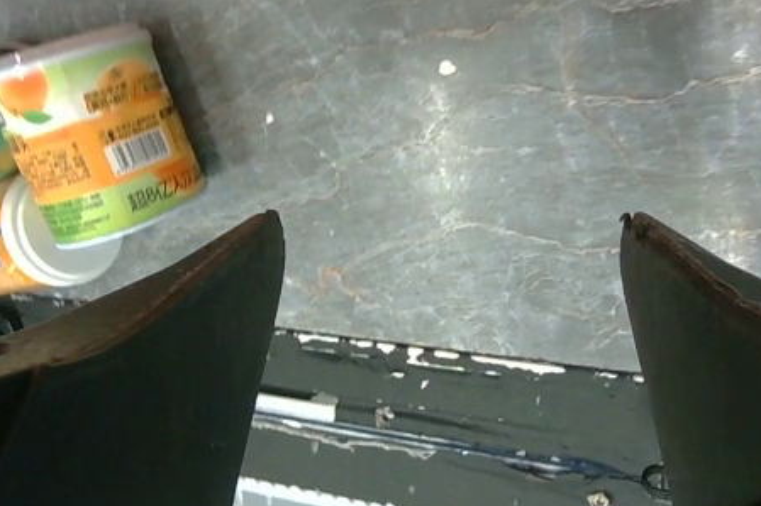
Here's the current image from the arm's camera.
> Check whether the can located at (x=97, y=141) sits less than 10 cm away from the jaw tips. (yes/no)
No
